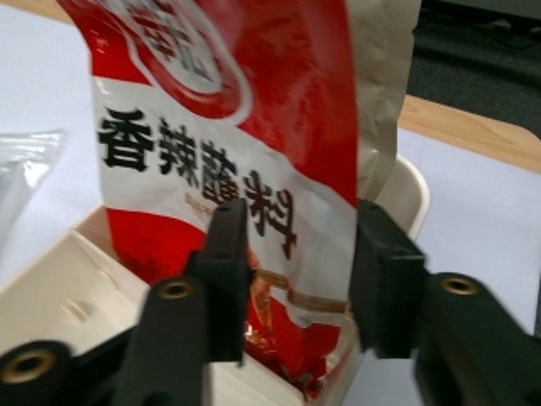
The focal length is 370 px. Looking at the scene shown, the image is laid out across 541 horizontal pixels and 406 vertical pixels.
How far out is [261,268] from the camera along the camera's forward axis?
0.131m

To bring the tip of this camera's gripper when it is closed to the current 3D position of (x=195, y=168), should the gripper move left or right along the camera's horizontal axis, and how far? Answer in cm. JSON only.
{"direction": "left", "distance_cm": 3.7}

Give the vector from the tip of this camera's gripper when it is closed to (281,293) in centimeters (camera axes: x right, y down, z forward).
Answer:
(-0.3, 2.4, 1.3)

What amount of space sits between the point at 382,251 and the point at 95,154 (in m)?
0.269

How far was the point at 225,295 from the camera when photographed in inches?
2.86

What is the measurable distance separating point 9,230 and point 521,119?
159.4 centimetres

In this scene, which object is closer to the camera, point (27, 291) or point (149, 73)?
point (149, 73)

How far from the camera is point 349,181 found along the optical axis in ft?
0.252

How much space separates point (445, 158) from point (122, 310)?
0.249 meters

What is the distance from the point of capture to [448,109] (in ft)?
1.133

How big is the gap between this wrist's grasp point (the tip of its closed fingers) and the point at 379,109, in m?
0.052

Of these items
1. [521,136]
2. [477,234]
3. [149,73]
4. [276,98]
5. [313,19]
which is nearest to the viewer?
[313,19]

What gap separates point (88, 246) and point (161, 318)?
136mm

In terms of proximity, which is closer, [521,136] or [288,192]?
[288,192]

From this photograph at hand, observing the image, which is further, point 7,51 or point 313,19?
point 7,51

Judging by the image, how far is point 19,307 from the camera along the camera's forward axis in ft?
0.545

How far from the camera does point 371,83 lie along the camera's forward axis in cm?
12.6

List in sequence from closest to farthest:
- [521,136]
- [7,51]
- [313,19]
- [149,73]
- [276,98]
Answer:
[313,19] < [276,98] < [149,73] < [521,136] < [7,51]

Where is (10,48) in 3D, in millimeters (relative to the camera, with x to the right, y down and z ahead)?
(-276, -165, 384)

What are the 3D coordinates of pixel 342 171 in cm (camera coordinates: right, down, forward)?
(1.5, -0.7, 7.8)

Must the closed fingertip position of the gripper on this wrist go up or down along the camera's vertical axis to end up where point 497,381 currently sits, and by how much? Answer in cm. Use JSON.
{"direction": "down", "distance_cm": 1.7}

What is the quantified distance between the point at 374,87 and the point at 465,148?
0.225 m

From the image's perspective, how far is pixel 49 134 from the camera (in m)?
0.298

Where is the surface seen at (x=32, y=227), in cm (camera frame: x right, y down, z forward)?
(-15.9, 1.6, 24.3)

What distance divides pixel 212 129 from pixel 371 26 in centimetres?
5.9

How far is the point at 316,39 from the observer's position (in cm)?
6.3

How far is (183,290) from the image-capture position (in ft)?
0.223
